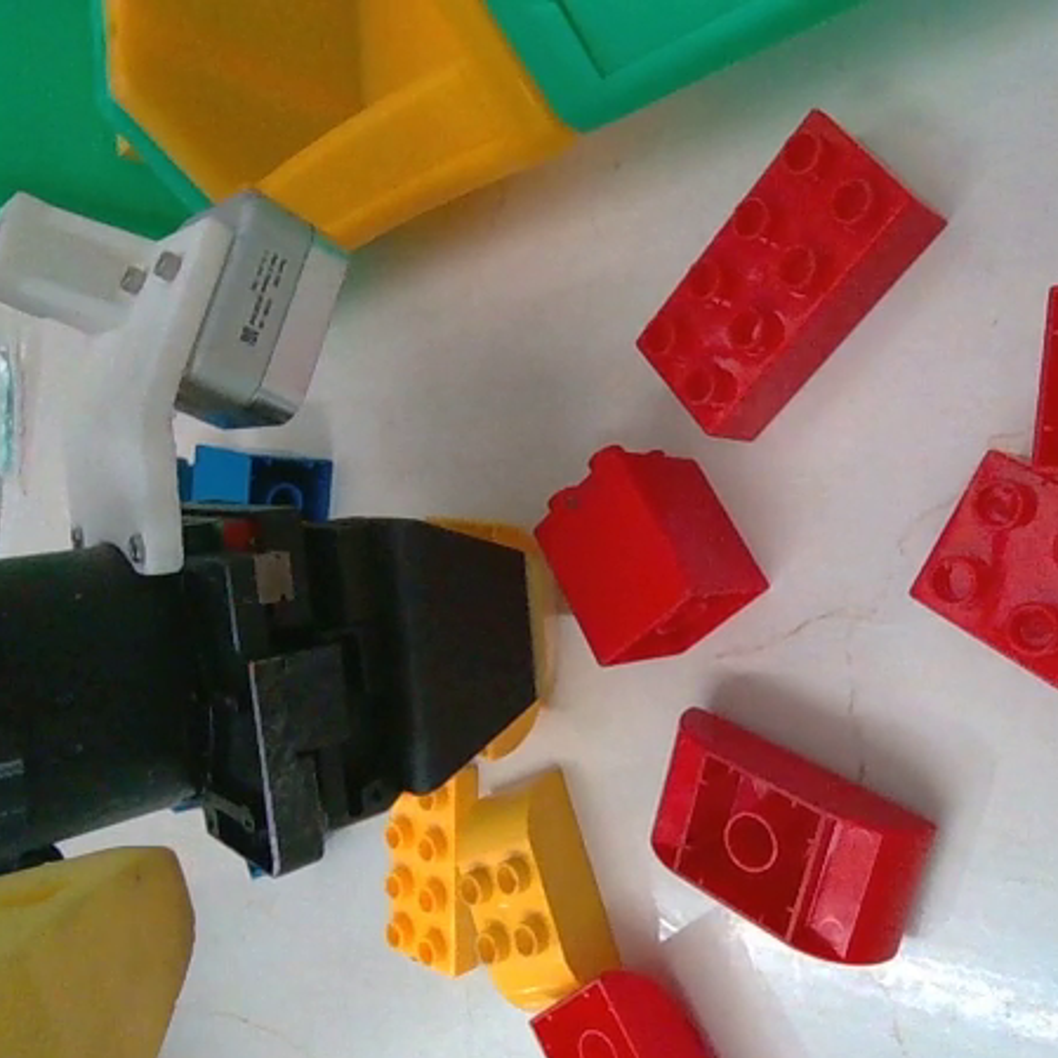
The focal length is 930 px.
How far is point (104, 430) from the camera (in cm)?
18.2
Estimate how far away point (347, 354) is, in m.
0.320
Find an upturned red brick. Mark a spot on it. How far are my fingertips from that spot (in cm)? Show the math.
Where the fingertips would meet: at (647, 896), depth ≈ 9.4 cm
Upturned red brick: at (790, 835), depth ≈ 19.3 cm
Forward = object depth - fingertip depth = 19.3 - 9.4 = 9.9 cm
Right of the fingertips ≈ 3.1 cm
Down from the fingertips ≈ 2.3 cm
Straight-line distance = √(forward² + right² + down²) = √(9.9² + 3.1² + 2.3²) = 10.6 cm
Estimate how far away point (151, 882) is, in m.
0.089
